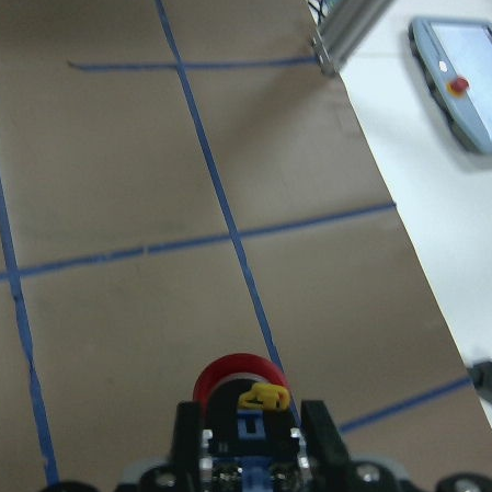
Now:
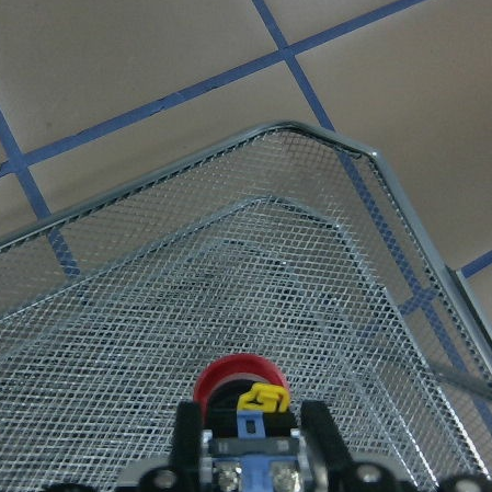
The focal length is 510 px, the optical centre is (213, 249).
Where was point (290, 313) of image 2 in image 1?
out of view
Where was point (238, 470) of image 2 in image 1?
moved
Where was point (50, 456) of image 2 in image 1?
out of view
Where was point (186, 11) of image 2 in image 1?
hidden
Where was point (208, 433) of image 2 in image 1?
moved
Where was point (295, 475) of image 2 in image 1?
moved
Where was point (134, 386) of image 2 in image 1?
out of view
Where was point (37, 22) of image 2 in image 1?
[108, 400]
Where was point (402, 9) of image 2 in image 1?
[401, 416]
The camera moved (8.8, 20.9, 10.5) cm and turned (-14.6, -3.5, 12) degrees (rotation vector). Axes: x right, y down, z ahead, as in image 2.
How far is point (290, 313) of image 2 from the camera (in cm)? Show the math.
Match in image 1: out of view, so can't triangulate
Depth ≈ 38.8 cm
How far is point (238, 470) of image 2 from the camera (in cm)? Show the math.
Match in image 1: it moved, so can't triangulate
Depth ≈ 12.9 cm
